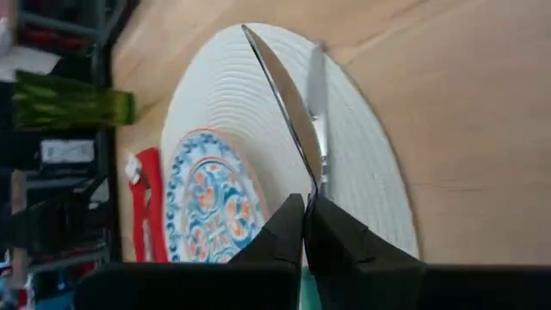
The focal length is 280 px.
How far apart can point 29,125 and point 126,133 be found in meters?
0.140

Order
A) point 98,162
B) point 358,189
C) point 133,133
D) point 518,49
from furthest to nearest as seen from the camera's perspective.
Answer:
point 98,162 → point 133,133 → point 358,189 → point 518,49

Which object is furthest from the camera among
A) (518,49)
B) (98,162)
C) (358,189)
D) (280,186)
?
(98,162)

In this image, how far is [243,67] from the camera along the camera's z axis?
237 millimetres

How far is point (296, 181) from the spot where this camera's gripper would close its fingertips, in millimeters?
86

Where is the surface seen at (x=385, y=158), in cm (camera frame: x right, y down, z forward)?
(5.8, 0.1, 14.9)

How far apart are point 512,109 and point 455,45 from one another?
0.122ft

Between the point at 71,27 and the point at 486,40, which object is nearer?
the point at 486,40

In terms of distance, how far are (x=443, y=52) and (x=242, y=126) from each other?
0.157 metres

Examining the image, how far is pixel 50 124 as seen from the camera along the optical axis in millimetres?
439

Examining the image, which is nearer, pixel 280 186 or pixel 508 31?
pixel 508 31

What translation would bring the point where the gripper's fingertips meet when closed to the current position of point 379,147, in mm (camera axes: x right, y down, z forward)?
(45, -24, 42)

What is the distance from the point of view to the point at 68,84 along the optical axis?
452 mm

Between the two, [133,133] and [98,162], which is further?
[98,162]

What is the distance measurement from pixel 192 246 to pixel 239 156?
15.4cm

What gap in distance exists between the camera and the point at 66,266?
2210 millimetres

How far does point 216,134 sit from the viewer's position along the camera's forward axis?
0.791ft

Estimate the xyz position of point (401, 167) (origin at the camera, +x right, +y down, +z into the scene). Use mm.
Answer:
(65, 5, 144)

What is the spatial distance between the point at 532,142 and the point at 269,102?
0.503ft

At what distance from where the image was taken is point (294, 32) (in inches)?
7.67

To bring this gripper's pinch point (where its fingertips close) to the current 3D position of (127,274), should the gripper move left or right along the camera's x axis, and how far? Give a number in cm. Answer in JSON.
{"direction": "left", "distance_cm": 2.9}

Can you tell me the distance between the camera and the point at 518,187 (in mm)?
112

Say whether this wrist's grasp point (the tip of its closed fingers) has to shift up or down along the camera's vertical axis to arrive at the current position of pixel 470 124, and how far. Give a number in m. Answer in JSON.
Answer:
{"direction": "up", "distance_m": 0.033}

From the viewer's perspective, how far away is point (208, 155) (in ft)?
0.883

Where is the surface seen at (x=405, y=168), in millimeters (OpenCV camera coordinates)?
(66, 6, 143)

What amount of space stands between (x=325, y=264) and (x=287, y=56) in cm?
15.9

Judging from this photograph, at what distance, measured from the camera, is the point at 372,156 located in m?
0.154
